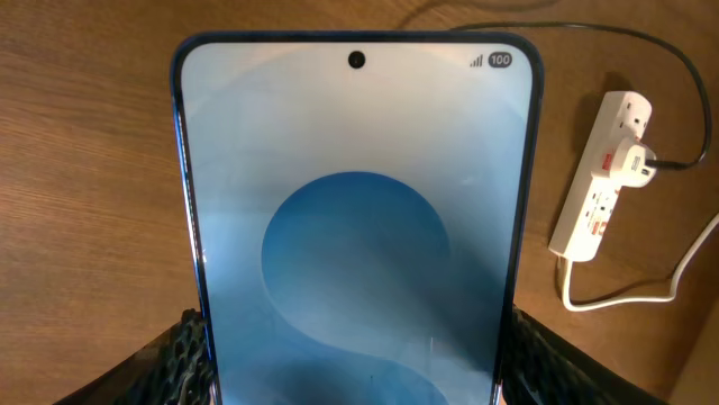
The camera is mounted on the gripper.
* **estimated depth of the surface at (383, 234) (m):** 0.08
* **measured depth of the surface at (88, 158) (m):** 0.26
* **range the surface at (37, 183) to the surface at (397, 88) (m):** 0.30
* **the surface at (37, 183) camera distance (m):** 0.26
* **the surface at (224, 63) z distance from camera (m):** 0.07
* **the surface at (549, 235) observed depth (m):** 0.46
* **distance between the surface at (383, 234) and the surface at (224, 63) (m):** 0.05
